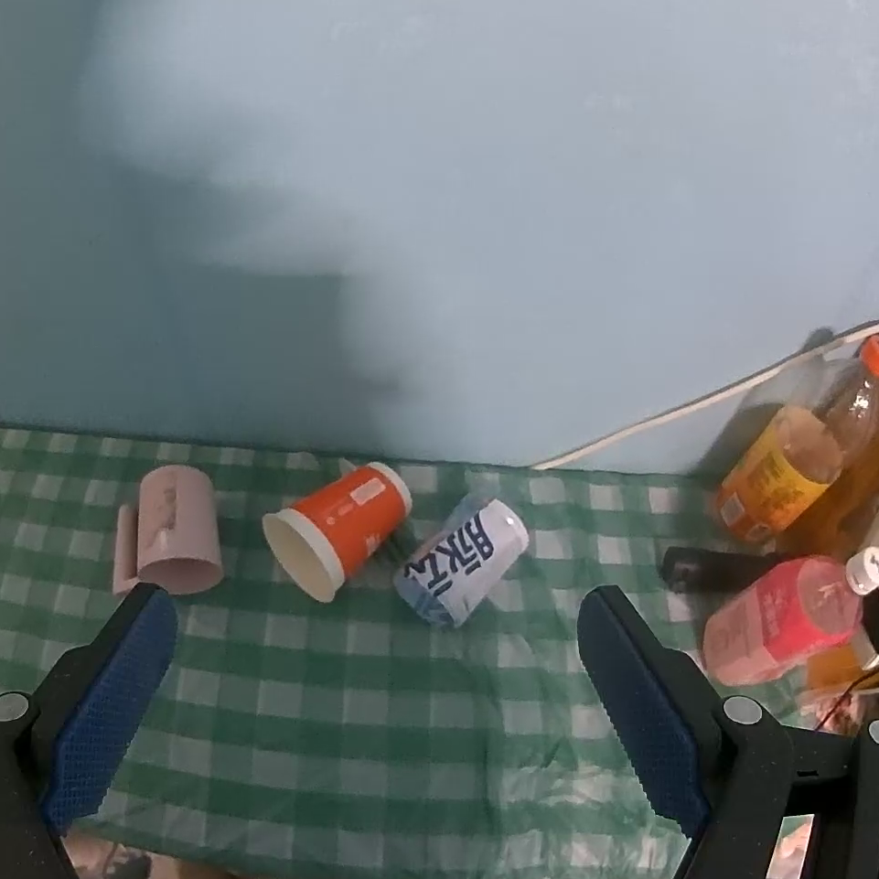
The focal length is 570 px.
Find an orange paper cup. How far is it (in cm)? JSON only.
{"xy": [322, 538], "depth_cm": 42.0}
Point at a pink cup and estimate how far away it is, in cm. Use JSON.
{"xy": [170, 534], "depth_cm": 42.5}
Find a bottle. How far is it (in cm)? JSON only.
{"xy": [805, 447], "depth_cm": 39.9}
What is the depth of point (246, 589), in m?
0.47
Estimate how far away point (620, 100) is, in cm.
26.2
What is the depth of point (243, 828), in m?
0.35
